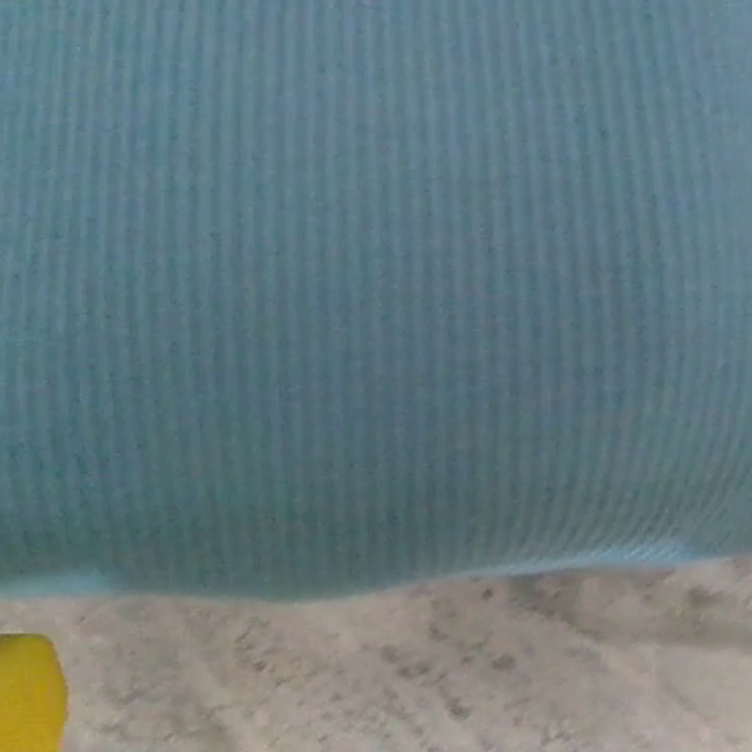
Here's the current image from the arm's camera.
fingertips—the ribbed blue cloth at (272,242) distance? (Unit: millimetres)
54
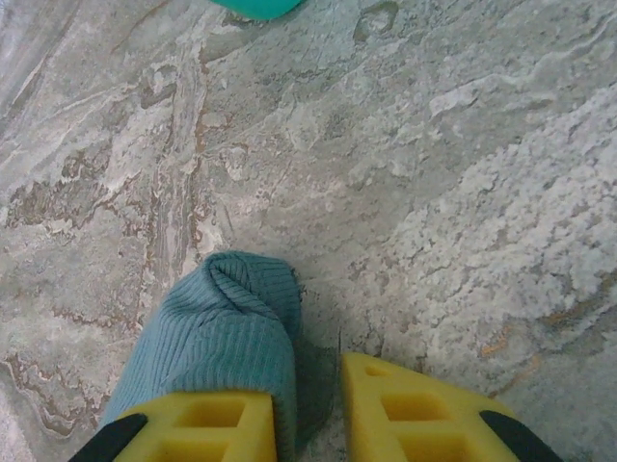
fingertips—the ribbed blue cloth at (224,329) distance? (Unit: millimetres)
28
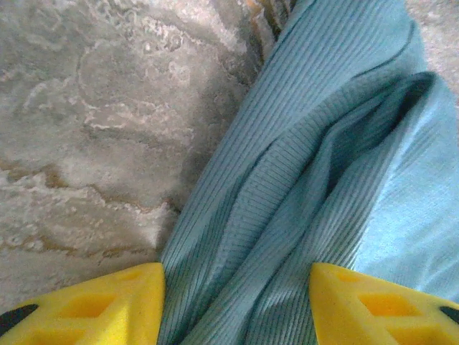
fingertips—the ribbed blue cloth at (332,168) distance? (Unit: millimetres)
50
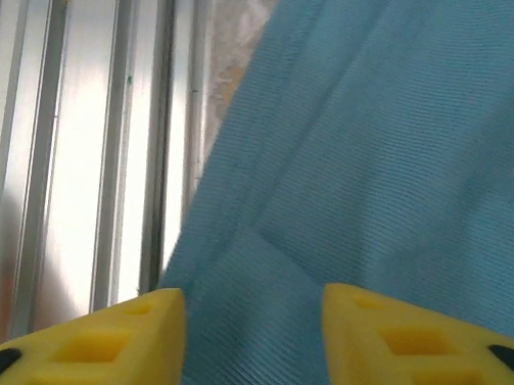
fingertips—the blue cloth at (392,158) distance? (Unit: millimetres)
90
